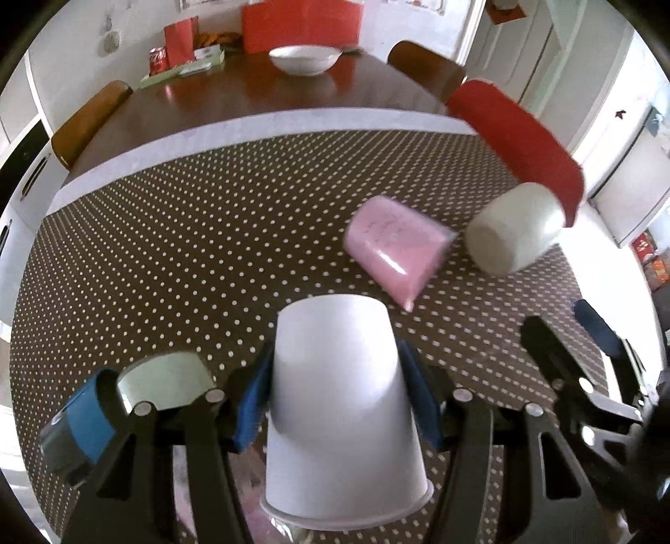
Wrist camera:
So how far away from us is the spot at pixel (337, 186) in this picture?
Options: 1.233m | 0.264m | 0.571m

0.264m

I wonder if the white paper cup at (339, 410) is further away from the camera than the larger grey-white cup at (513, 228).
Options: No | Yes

No

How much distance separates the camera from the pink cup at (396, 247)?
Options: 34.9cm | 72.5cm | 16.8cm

16.8cm

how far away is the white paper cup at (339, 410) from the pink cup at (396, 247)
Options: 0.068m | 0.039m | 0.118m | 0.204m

0.118m

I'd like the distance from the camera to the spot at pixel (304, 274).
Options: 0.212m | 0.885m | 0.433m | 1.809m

0.212m

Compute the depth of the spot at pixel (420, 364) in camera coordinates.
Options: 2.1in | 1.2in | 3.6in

3.6in

